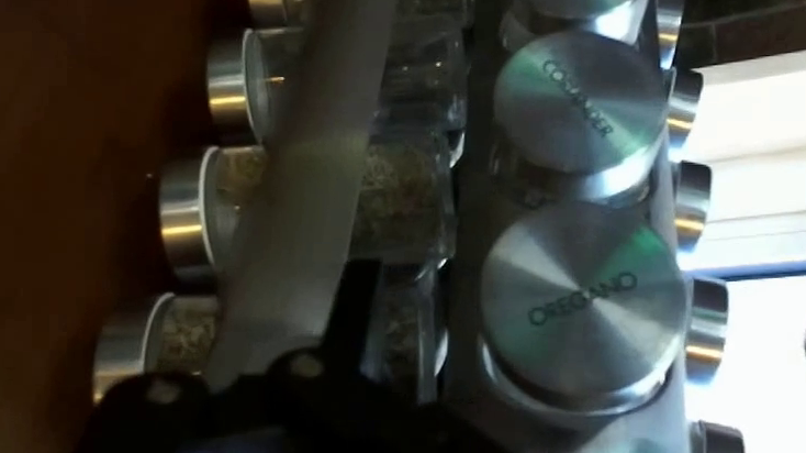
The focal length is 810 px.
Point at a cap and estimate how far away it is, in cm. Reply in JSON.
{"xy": [584, 302], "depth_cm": 18.4}
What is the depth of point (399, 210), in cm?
24.8
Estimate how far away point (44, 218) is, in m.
0.256
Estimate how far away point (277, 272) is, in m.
0.233
